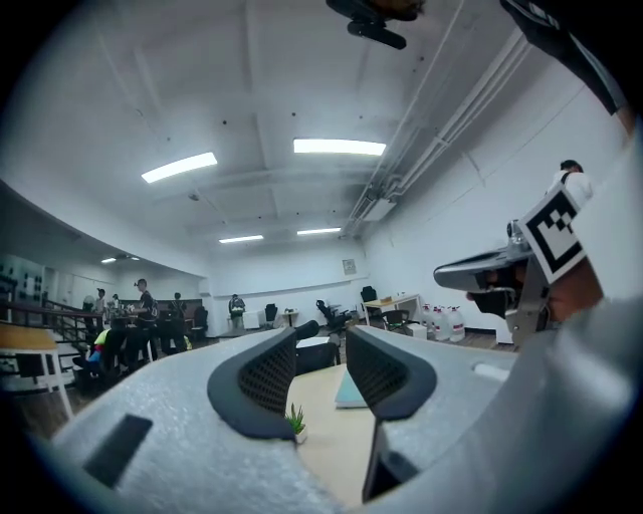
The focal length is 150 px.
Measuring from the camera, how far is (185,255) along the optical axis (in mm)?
3389

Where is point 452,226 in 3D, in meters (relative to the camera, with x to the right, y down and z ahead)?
(2.218, -0.448, 2.103)

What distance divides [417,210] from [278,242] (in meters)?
4.328

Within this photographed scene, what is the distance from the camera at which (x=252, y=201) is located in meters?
3.348

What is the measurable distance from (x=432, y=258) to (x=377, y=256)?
2.182 meters

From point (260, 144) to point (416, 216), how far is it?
3.346 metres

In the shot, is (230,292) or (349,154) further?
(230,292)

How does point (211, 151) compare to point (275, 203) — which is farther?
point (275, 203)

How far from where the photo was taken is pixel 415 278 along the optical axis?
10.328 feet

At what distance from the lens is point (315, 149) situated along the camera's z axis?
1.663 m

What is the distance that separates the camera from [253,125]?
183.5 centimetres

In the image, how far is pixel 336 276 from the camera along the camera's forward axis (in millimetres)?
5283

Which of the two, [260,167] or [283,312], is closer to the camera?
[260,167]

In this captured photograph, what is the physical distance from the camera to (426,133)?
1985mm

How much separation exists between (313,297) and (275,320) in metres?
1.468

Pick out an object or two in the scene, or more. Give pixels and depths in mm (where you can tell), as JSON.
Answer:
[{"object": "small potted plant", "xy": [296, 423]}, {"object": "teal book", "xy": [352, 393], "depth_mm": 445}]

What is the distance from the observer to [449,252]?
2.211 meters

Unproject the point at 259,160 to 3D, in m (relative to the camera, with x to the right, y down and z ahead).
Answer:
(-1.165, -1.731, 2.468)
